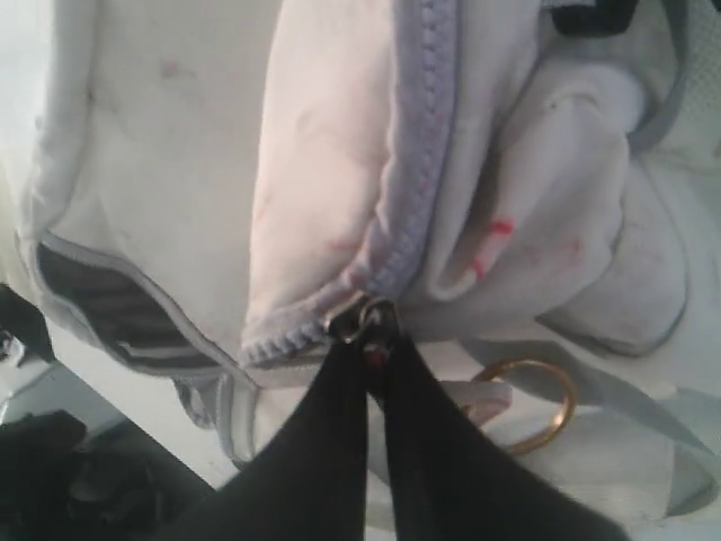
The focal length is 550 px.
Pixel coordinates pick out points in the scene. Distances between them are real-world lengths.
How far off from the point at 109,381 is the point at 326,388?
792 millimetres

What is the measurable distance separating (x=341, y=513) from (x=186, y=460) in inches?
26.16

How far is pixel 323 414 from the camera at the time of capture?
87 millimetres

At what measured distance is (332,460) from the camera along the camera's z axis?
7.5 centimetres

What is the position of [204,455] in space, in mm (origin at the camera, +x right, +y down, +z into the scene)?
(-170, 230, 613)

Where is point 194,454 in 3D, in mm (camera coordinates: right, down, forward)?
(-187, 236, 633)

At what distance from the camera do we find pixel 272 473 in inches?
2.79

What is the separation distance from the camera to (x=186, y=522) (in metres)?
0.061

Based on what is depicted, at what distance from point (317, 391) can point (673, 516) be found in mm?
181

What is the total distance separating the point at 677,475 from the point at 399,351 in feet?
0.499

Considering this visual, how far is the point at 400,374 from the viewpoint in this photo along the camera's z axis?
3.90 inches

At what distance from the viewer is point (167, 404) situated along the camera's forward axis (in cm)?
65.4

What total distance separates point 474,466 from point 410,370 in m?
0.030

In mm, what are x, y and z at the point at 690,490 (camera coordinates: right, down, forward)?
(118, 88, 200)

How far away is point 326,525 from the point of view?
60mm

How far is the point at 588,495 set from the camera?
0.216m

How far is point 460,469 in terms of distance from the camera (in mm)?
70

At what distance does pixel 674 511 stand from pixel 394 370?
166 mm
